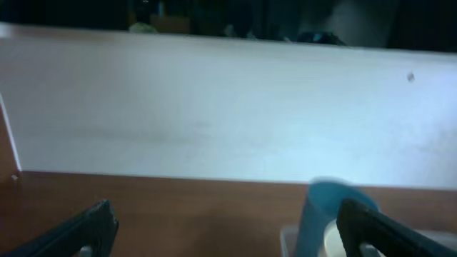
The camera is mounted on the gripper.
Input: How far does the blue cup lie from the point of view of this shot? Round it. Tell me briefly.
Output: Somewhere near 33 centimetres.
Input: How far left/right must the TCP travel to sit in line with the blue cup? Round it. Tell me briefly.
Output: Best guess: 14 centimetres to the right.
